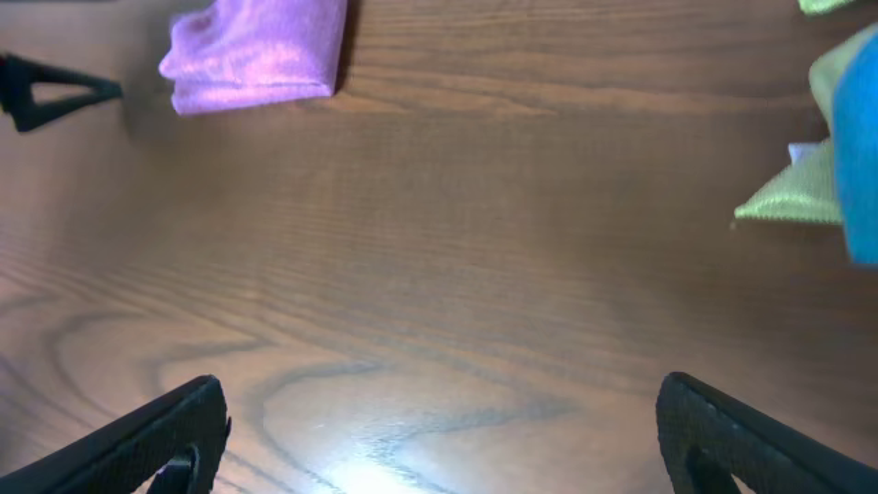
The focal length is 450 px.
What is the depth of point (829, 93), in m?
0.238
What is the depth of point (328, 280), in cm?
30.1
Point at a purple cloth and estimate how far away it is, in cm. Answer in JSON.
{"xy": [251, 56], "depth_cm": 33.9}
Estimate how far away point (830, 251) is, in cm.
22.3
